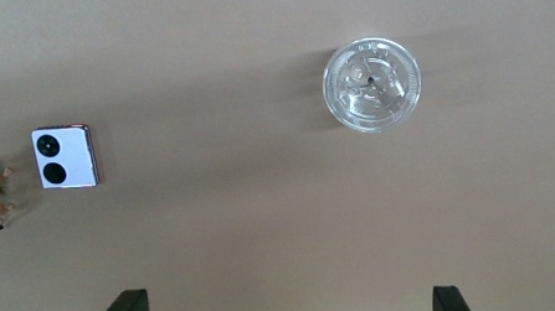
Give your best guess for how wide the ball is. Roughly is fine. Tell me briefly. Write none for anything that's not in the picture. none
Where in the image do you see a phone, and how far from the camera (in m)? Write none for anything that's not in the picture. (66,156), 0.64 m
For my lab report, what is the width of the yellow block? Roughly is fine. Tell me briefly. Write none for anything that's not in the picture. none
